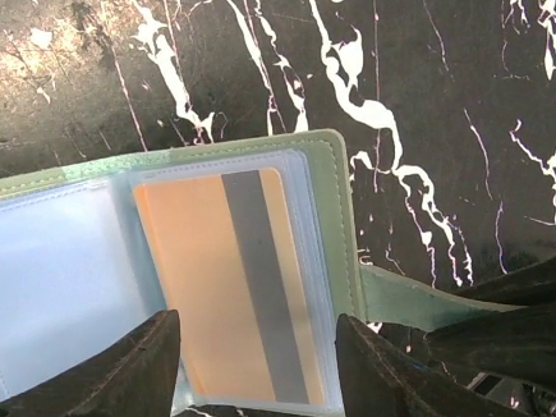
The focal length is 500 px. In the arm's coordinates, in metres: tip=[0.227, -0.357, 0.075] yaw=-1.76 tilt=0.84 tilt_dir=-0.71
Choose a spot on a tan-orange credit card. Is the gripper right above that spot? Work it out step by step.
Tan-orange credit card: pixel (219, 229)
Going straight down, the gripper lands at: (219, 306)
Offset right in the picture ≈ -0.002 m
Offset up in the picture ≈ 0.027 m
Picture right, in the arm's axes = (cos(yaw), sin(yaw)) = (cos(-1.76), sin(-1.76)) = (-0.188, -0.982)
Picture up, in the arm's axes = (-sin(yaw), cos(yaw)) = (0.982, -0.188)
Move = offset right × picture right + offset up × picture up = -0.002 × (-0.188, -0.982) + 0.027 × (0.982, -0.188) = (0.027, -0.003) m
Target = tip + move = (0.227, -0.357) + (0.027, -0.003) = (0.254, -0.360) m
Length of the move = √(0.027² + (-0.003)²) = 0.027 m
Lined up (within 0.02 m)? 0.027 ≥ 0.02, so no
